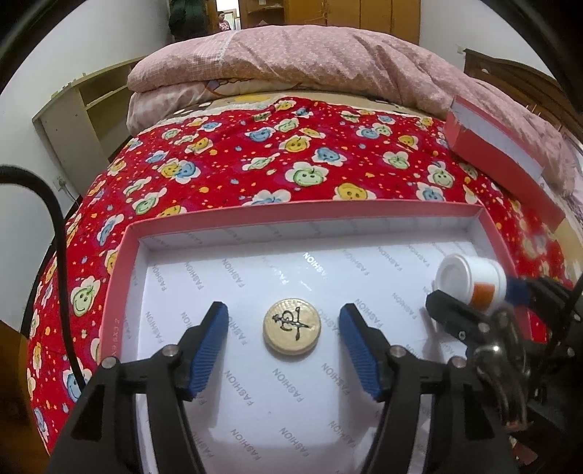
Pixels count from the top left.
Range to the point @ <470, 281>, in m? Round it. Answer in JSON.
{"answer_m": 0.09}
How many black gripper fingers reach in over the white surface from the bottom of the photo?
Two fingers
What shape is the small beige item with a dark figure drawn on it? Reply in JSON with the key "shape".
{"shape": "round"}
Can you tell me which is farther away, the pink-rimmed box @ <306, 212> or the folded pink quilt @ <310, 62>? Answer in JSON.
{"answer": "folded pink quilt"}
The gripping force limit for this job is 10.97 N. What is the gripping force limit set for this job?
10.97 N
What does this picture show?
A black gripper reaches over a white box with a pink rim that holds a small beige disc, on a bed with a red cartoon-print sheet and a pink quilt behind.
